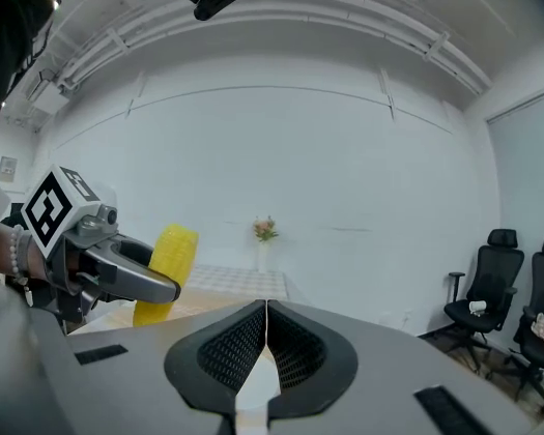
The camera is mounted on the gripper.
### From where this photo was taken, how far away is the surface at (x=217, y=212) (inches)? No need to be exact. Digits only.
40

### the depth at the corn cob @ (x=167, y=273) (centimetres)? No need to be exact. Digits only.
14

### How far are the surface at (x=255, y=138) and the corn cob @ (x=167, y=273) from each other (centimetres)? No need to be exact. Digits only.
106

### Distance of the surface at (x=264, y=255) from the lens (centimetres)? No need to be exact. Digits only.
97

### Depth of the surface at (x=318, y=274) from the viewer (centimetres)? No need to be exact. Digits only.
100

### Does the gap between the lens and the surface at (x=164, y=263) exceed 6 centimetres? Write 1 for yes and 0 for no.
1

